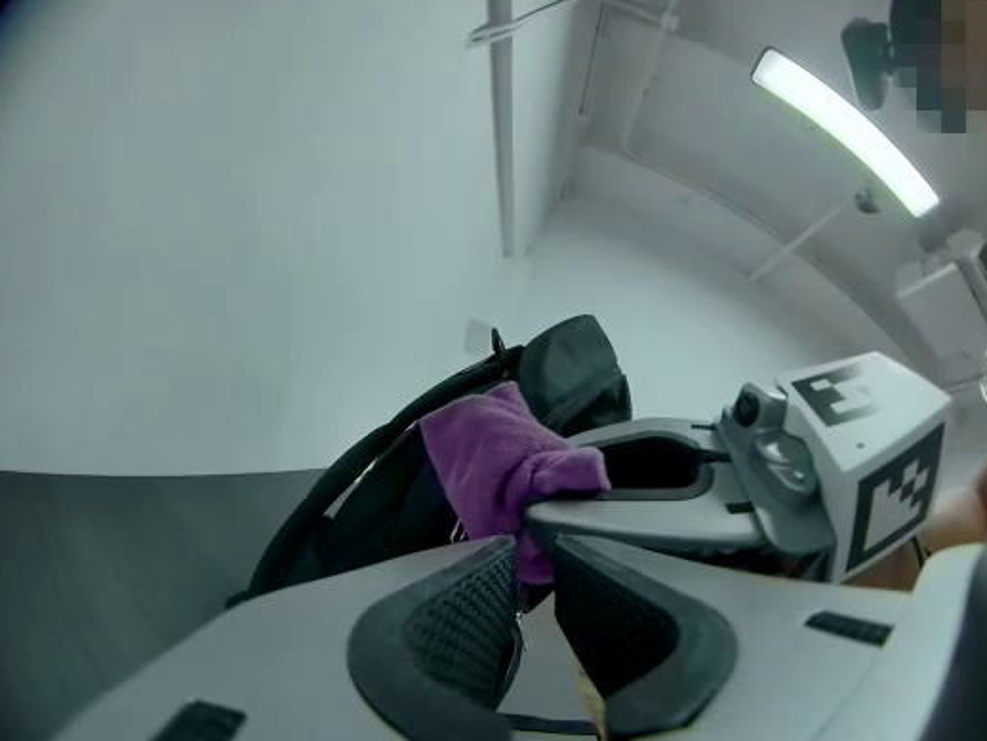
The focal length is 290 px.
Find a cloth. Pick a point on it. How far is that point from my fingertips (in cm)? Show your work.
Where the fingertips would meet: pixel (555, 532), depth ≈ 11.0 cm
Cloth: pixel (488, 456), depth ≈ 13.3 cm
Ahead = object depth − fingertip depth = 13.3 − 11.0 = 2.3 cm
Right of the fingertips ≈ -3.0 cm
Down from the fingertips ≈ -2.7 cm
Total distance = √(ahead² + right² + down²) = √(2.3² + (-3.0)² + (-2.7)²) = 4.6 cm
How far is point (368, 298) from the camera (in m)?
0.724
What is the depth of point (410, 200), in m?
0.689
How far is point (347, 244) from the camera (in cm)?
55.7
